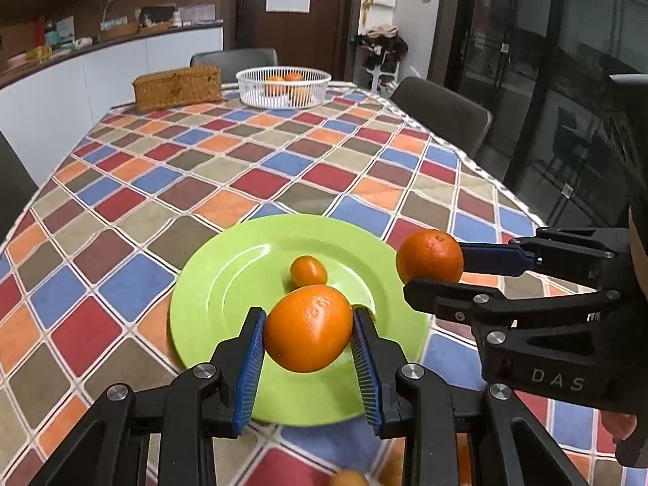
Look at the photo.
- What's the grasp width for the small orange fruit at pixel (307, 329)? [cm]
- Measured across, the small orange fruit at pixel (307, 329) comes to 3.6 cm.
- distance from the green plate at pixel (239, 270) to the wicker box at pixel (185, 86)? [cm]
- As the crow flies, the green plate at pixel (239, 270) to the wicker box at pixel (185, 86) is 67.3 cm.
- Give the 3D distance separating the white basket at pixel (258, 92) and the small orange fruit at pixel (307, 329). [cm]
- From the white basket at pixel (258, 92) to the small orange fruit at pixel (307, 329) it is 72.7 cm.
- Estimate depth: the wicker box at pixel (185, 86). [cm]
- The range from the camera to the wicker box at pixel (185, 86) is 69.7 cm.
